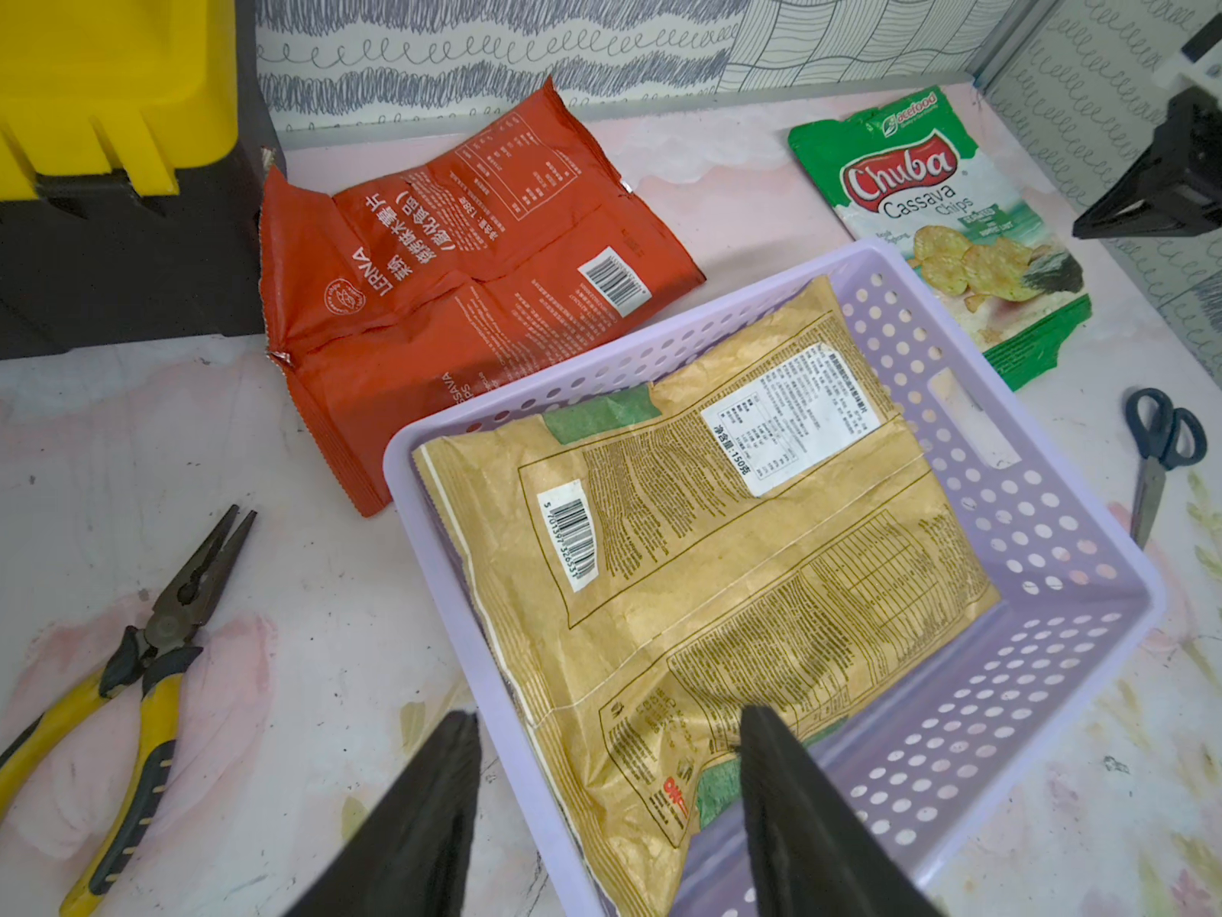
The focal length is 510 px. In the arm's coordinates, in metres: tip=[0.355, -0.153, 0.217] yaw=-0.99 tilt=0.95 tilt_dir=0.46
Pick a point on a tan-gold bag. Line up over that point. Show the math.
Tan-gold bag: at (707, 536)
Spot straight below the gripper: (557, 731)
Error right in the picture ≈ 0.077 m
Error up in the picture ≈ 0.087 m
Picture right, in the arm's axes = (cos(yaw), sin(yaw)) = (cos(-0.99), sin(-0.99)) = (0.549, -0.836)
Picture up, in the arm's axes = (-sin(yaw), cos(yaw)) = (0.836, 0.549)
Move = error right × picture right + error up × picture up = 0.077 × (0.549, -0.836) + 0.087 × (0.836, 0.549) = (0.115, -0.017) m
Target = tip + move = (0.355, -0.153) + (0.115, -0.017) = (0.470, -0.170) m
Length of the move = √(0.115² + (-0.017)²) = 0.116 m
Lined up to begin with (within 0.02 m)? 0.116 ≥ 0.02, so no
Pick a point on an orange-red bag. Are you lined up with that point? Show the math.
Orange-red bag: at (443, 278)
Spot straight below the gripper: (557, 731)
Error right in the picture ≈ -0.081 m
Error up in the picture ≈ 0.241 m
Picture right, in the arm's axes = (cos(yaw), sin(yaw)) = (cos(-0.99), sin(-0.99)) = (0.549, -0.836)
Picture up, in the arm's axes = (-sin(yaw), cos(yaw)) = (0.836, 0.549)
Move = error right × picture right + error up × picture up = -0.081 × (0.549, -0.836) + 0.241 × (0.836, 0.549) = (0.157, 0.200) m
Target = tip + move = (0.355, -0.153) + (0.157, 0.200) = (0.512, 0.047) m
Length of the move = √(0.157² + 0.200²) = 0.254 m
Lined up (within 0.02 m)? 0.254 ≥ 0.02, so no
